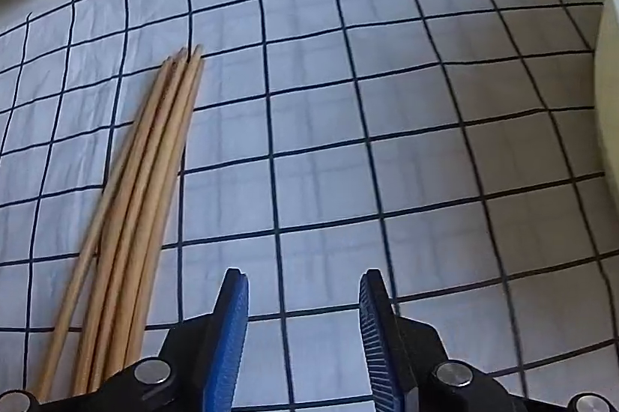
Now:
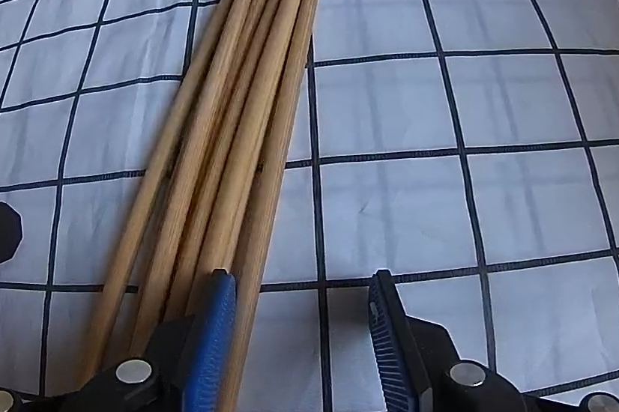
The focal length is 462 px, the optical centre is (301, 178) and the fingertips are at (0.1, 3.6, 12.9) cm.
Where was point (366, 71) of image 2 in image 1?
[216, 176]
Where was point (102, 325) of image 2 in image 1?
[55, 351]
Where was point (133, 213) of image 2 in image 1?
[73, 280]
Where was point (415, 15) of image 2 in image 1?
[258, 124]
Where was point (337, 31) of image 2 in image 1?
[202, 144]
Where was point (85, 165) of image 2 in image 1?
[45, 249]
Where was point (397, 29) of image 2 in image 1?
[243, 139]
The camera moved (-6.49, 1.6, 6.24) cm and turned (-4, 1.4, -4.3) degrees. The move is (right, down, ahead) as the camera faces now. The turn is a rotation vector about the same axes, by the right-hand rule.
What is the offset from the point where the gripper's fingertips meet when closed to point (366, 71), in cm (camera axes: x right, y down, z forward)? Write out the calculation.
Same point in image 1: (216, 176)
Lens distortion: small
With the camera's turn undone = (216, 176) rotated by (4, -1.4, 4.3) degrees = (206, 137)
Disparity in x = 206 - 366 = -160 px
Pixels from centre = 206 - 301 = -95 px
Depth = (focal length * move right - pixels from centre * move ahead) / disparity = (462 * (-6.49) - (-95) * 6.24) / (-160) = (-2998.38 - (-592.8)) / (-160) = -2405.58 / (-160) = 15.0 cm
Right of the camera = (x - centre x) * depth / focal length = (366 - 301) * 15.0 / 462 = 2.1 cm
Down from the camera = (y - centre y) * depth / focal length = (71 - 178) * 15.0 / 462 = -3.5 cm
Offset = (right, down, depth) - fingertips = (2.1, -3.5, 15.0) - (0.1, 3.6, 12.9) = (2.0, -7.1, 2.1) cm
If I closed now, would that point be between the fingertips? no
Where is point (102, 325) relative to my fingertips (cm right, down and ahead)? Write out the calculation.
Same point in image 1: (55, 351)
Lens distortion: too large to triangulate
Depth ≈ 12.0 cm
Right of the camera ≈ -5.8 cm
Down from the camera ≈ 4.3 cm
Offset = (right, down, depth) - fingertips = (-5.8, 4.3, 12.0) - (0.1, 3.6, 12.9) = (-5.9, 0.7, -0.9) cm
If I closed now, would that point be between the fingertips? no
